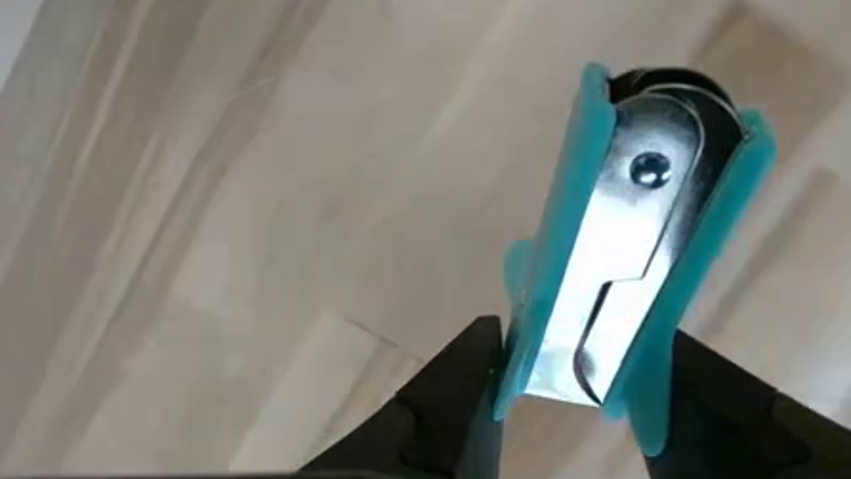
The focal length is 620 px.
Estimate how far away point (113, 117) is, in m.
0.145
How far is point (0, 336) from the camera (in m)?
0.155
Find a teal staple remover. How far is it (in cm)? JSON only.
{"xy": [666, 157], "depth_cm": 7.1}
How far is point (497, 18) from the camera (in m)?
0.144
